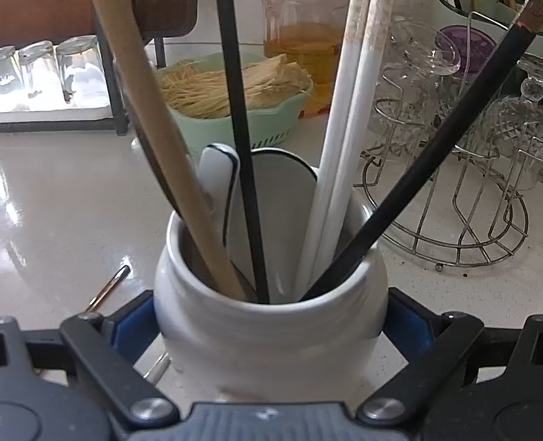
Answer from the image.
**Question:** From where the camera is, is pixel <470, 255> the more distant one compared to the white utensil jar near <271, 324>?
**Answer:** yes

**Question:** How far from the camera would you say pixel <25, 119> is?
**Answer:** approximately 40.5 centimetres

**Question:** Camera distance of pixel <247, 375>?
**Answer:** approximately 9.6 centimetres

